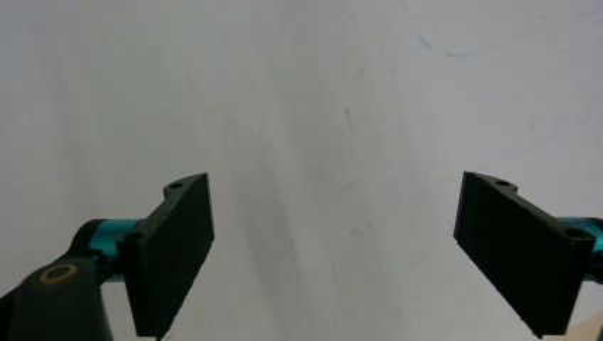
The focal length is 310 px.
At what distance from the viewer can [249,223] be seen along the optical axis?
0.586 feet

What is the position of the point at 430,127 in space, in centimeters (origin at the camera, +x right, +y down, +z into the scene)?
(8.4, -2.8, 20.0)

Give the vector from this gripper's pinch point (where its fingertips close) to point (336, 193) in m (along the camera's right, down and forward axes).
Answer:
(0.013, 0.008, 0.075)

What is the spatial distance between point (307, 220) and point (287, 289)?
1.62 inches

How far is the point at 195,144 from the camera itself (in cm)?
17.6

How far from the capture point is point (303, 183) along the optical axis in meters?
0.185

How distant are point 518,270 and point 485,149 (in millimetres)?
152

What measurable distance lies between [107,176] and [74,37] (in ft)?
0.258

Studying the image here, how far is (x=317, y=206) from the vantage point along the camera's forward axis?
0.185m

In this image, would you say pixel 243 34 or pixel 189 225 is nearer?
pixel 189 225

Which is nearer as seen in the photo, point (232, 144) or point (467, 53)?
point (232, 144)

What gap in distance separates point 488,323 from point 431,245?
0.213 feet

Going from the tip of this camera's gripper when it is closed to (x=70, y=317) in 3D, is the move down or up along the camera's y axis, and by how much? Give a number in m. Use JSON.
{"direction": "down", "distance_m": 0.016}

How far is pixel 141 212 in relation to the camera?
0.170 meters

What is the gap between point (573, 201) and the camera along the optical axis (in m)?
0.215

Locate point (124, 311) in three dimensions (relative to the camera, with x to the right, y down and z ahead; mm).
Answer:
(-96, 77, 167)

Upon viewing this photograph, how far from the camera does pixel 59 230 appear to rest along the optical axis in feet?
0.535

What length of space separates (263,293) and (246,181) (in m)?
0.066

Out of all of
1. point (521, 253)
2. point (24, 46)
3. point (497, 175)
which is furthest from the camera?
point (497, 175)

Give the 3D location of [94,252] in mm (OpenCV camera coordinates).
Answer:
(-48, 19, 71)

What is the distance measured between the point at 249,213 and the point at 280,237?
2.3 centimetres

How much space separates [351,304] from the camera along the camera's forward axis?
0.186 meters

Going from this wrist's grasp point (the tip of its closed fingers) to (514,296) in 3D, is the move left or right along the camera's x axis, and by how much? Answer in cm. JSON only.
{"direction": "right", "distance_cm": 4.5}

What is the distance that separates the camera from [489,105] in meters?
0.208

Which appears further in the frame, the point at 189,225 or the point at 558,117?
the point at 558,117

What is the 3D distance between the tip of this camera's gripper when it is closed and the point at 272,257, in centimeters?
8.5

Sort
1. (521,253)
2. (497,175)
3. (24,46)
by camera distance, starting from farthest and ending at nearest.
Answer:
(497,175)
(24,46)
(521,253)
